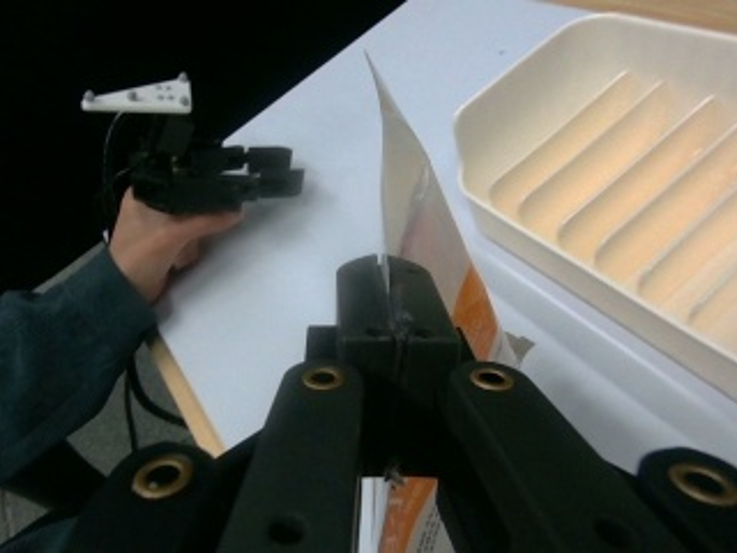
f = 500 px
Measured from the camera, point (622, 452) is 27cm away.
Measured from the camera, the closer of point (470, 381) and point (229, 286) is point (470, 381).
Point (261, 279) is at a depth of 42cm.
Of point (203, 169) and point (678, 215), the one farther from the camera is point (203, 169).
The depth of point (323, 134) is 51cm.
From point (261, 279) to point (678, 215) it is 30cm.
